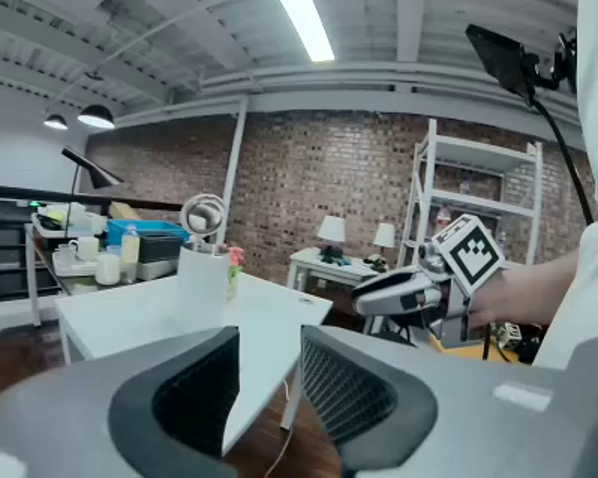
**Question:** How far does the spot at (376, 129) lie from the point of view of this shot? I need it in cm.
**Answer:** 234

**Question:** distance from camera to the spot at (141, 304)? I need it in cm.
**Answer:** 59

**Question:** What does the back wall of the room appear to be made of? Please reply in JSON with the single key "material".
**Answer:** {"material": "brick"}

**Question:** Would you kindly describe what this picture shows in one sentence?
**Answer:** A gripper's dark jaws point towards a white table in a workshop-like room, with a cluttered table on the left and a person's arm beside another gripper-like device on the right.

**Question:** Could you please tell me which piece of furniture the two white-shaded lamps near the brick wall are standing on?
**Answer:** A white table

**Question:** Give me the depth of the spot located at (201, 276). I need it in cm.
**Answer:** 52

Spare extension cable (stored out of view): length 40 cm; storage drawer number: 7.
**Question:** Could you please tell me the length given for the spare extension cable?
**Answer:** The spare extension cable is listed as 40 cm long.

